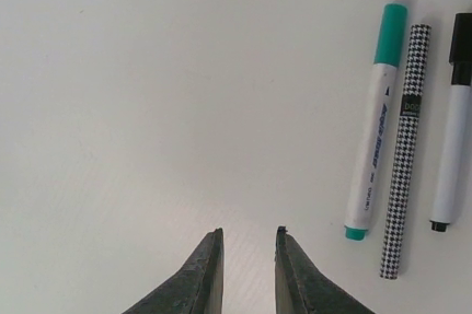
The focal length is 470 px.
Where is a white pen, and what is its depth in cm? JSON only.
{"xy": [468, 20], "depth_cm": 21.9}
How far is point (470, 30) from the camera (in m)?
0.22
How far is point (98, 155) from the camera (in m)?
0.35
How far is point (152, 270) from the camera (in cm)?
33.0
